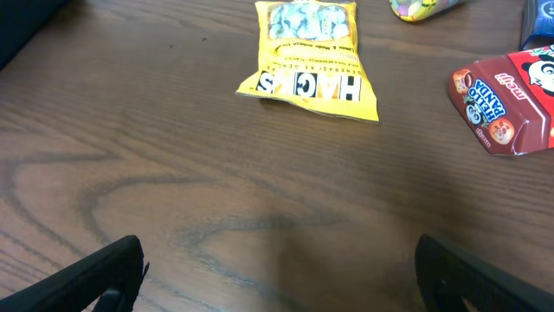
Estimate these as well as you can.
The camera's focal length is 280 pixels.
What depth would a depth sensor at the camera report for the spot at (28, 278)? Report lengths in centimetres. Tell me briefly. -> Roughly 19.3 centimeters.
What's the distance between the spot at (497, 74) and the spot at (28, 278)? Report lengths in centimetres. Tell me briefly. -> Close to 35.5 centimeters.
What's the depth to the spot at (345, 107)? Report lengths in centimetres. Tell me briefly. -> 22.2 centimeters from the camera.
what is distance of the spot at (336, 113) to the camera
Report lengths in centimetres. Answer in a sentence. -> The spot at (336, 113) sits about 22.3 centimeters away.
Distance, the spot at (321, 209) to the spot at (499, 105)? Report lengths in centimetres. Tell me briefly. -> Estimated: 13.9 centimeters.
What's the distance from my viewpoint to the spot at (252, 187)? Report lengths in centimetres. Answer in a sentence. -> It's roughly 21.2 centimeters from the lens.
